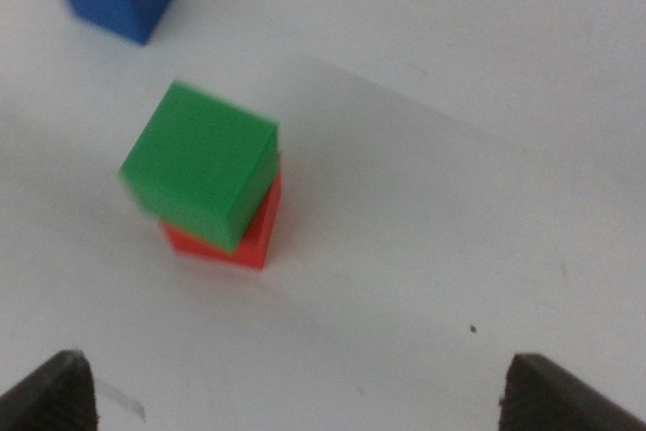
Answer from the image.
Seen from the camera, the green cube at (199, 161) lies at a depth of 29 centimeters.
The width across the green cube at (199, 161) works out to 7 centimeters.
